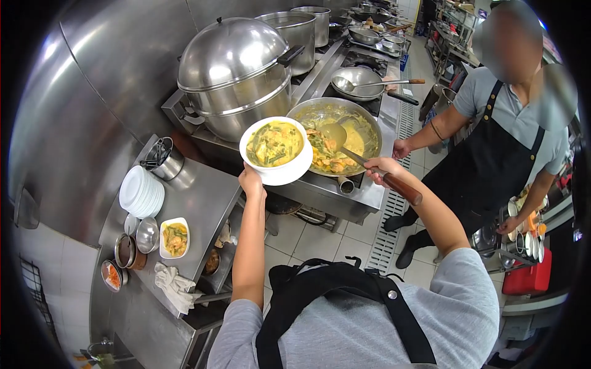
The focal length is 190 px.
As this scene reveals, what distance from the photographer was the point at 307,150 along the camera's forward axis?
0.511 m

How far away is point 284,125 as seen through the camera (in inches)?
19.83

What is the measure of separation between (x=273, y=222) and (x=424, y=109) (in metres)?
2.028

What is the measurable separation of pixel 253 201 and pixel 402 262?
132.2 centimetres

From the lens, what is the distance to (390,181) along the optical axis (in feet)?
1.255

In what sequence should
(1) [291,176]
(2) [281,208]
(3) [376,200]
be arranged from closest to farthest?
(1) [291,176], (3) [376,200], (2) [281,208]

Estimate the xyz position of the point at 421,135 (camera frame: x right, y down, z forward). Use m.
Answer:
(0.540, -0.219, 0.690)

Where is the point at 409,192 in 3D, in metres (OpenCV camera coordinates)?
(0.215, 0.015, 0.327)

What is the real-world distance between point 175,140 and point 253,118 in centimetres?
52.0

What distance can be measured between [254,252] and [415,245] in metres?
1.367

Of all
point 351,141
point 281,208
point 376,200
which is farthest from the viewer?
point 281,208

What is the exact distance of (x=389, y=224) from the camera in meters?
1.393

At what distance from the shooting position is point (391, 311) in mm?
186

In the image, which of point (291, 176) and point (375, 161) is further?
point (291, 176)

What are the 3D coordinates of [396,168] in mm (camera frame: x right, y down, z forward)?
(224, -37, 395)

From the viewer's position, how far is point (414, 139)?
0.737 meters

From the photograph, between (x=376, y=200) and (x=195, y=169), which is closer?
(x=376, y=200)

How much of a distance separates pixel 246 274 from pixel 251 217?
13.3 centimetres

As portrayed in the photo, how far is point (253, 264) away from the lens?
1.242 ft

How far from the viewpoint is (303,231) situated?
1427 mm

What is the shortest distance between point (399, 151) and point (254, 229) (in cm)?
77.5

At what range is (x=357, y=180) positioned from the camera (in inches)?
26.98
